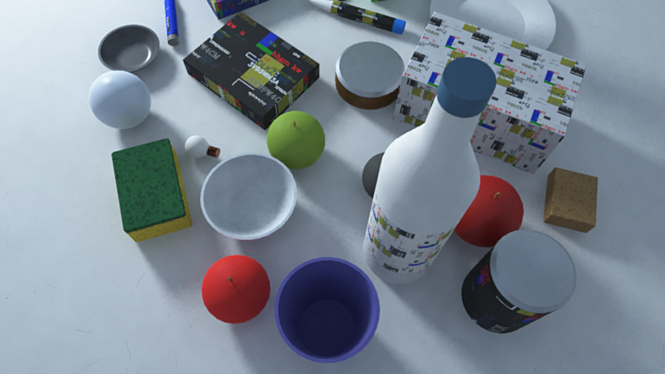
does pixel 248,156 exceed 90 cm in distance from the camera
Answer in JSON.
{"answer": false}

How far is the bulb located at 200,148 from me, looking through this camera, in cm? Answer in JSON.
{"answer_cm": 58.0}

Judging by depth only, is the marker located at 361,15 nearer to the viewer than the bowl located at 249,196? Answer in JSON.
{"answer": false}

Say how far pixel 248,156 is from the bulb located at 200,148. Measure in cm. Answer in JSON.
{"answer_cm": 6.2}

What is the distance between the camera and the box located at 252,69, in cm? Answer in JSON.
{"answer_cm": 62.0}

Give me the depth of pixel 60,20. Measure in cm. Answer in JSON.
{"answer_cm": 68.6}

